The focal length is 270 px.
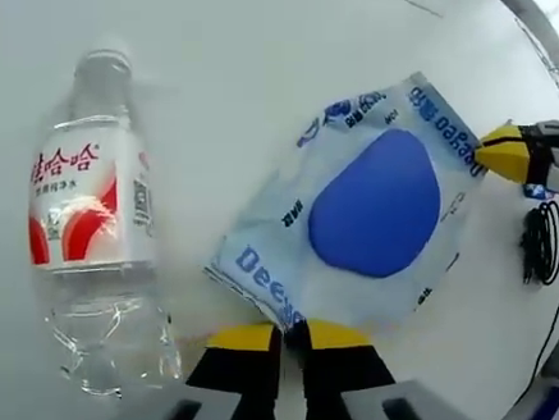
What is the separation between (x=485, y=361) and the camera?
0.166 meters

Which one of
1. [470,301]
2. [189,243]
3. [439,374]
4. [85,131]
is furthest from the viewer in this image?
[470,301]

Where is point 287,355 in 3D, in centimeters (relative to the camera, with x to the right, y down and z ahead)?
(0.3, 7.7, 12.7)

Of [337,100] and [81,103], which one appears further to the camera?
[337,100]

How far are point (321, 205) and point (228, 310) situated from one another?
7.4cm

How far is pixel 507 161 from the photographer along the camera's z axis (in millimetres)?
144

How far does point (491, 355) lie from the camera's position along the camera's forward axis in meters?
0.170

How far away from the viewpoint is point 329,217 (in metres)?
0.143

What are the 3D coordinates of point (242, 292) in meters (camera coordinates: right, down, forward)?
(-0.017, 0.038, 0.121)

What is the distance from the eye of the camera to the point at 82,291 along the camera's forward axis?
6.8 centimetres

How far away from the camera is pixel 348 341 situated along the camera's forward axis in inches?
3.59

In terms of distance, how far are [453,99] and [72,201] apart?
1.012ft

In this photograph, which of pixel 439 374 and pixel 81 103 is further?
pixel 439 374

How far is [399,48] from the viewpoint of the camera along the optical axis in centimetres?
21.1

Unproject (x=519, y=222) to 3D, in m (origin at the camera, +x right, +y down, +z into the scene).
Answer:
(0.275, 0.017, 0.217)

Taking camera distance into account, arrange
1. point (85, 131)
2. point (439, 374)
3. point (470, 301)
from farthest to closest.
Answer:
point (470, 301), point (439, 374), point (85, 131)

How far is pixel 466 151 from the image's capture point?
0.170 meters

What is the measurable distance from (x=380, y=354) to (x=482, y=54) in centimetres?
45.7

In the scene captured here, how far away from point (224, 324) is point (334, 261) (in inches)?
2.59

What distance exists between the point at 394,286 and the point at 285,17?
215mm

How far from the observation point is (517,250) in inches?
8.12

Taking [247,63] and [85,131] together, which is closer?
[85,131]

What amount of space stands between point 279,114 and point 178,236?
0.302 ft
